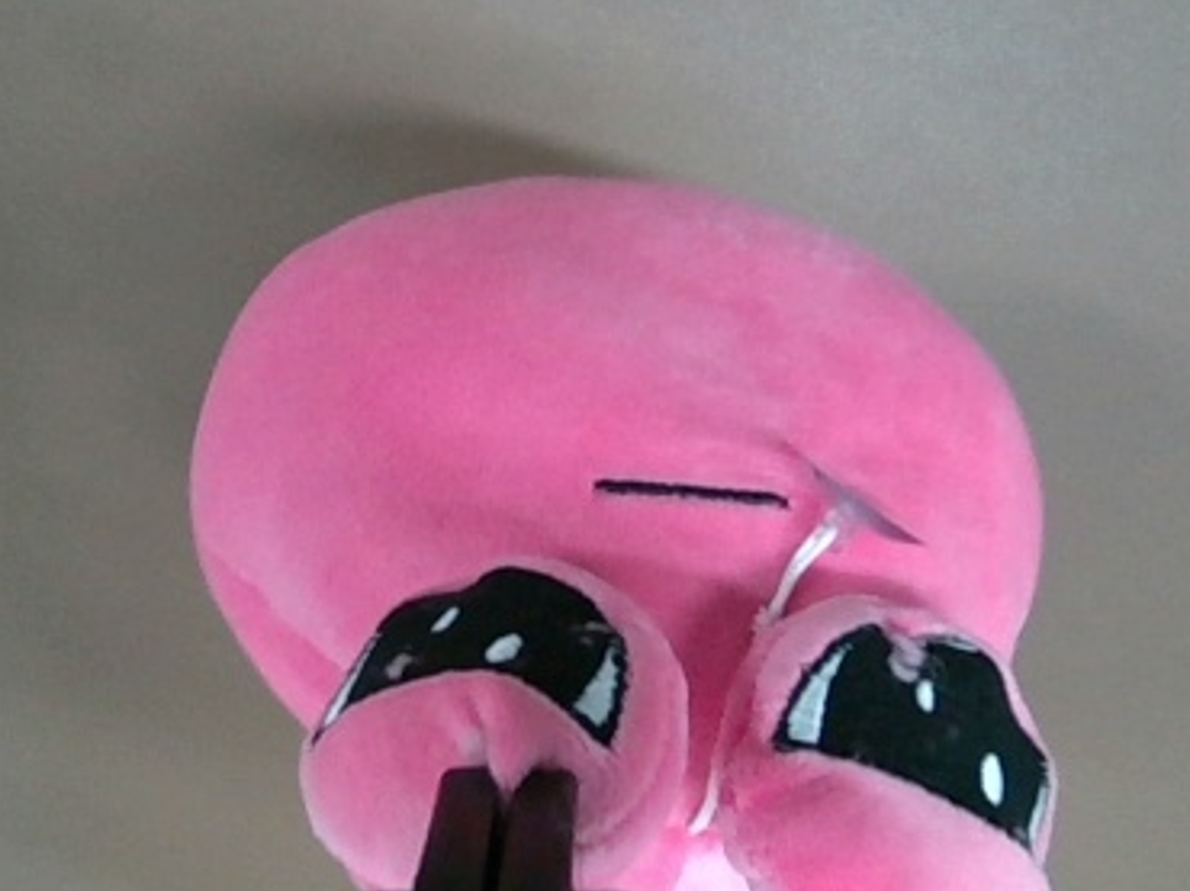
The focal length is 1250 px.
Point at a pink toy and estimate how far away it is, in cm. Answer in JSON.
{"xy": [615, 484], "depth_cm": 22.4}
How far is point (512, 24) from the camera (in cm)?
42.1
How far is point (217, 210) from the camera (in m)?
0.442
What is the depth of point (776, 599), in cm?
21.2
